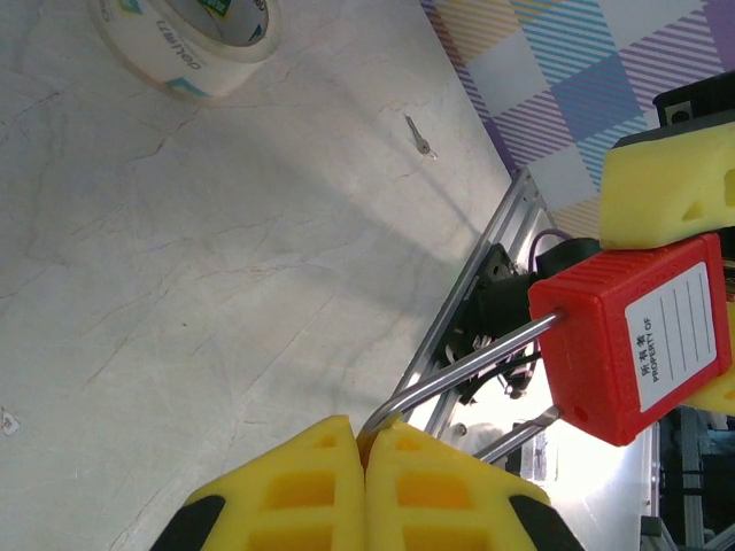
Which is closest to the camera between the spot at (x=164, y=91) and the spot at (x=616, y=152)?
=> the spot at (x=616, y=152)
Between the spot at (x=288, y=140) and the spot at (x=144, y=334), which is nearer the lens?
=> the spot at (x=144, y=334)
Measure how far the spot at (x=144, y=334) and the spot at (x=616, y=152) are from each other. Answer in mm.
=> 221mm
